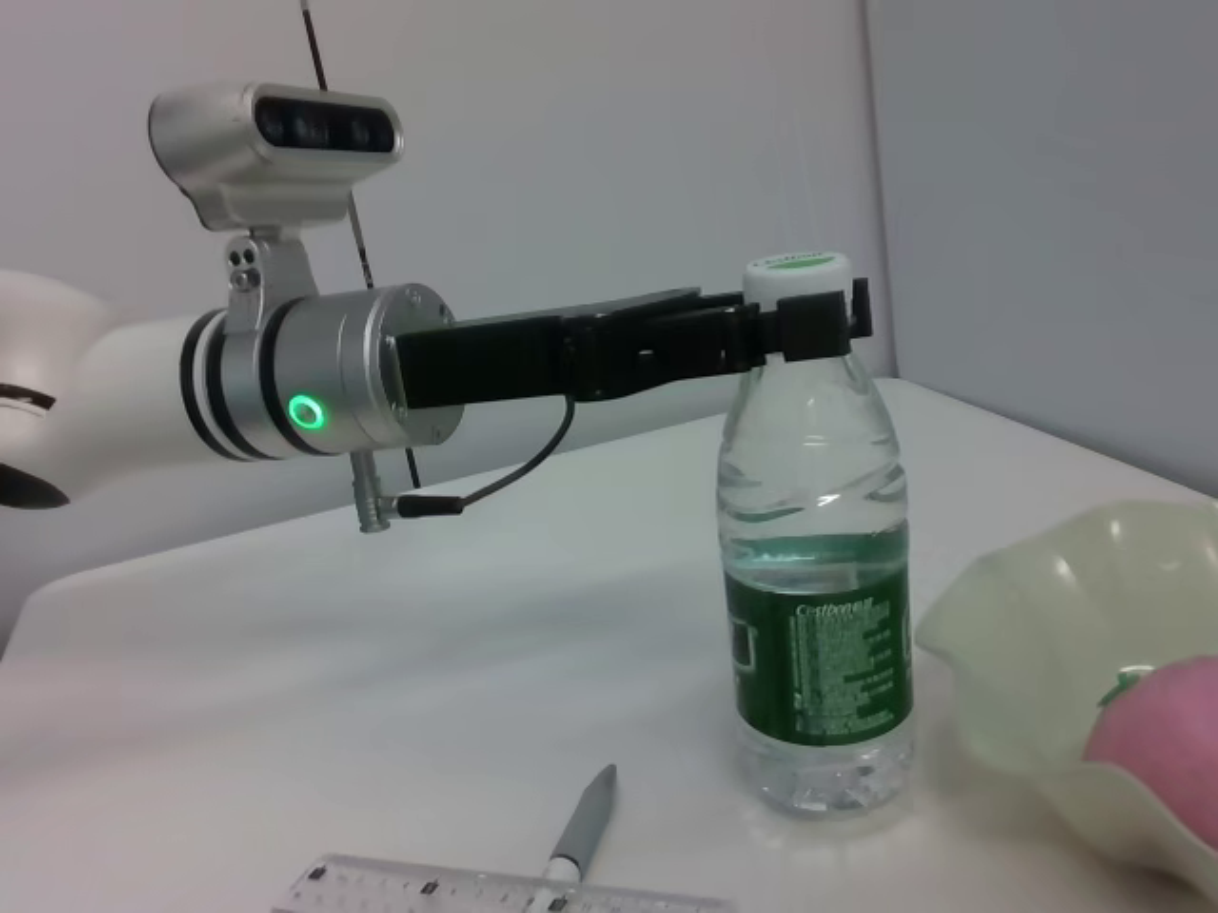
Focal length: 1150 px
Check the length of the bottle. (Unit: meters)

0.148

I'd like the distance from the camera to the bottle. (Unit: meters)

0.346

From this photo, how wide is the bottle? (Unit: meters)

0.056

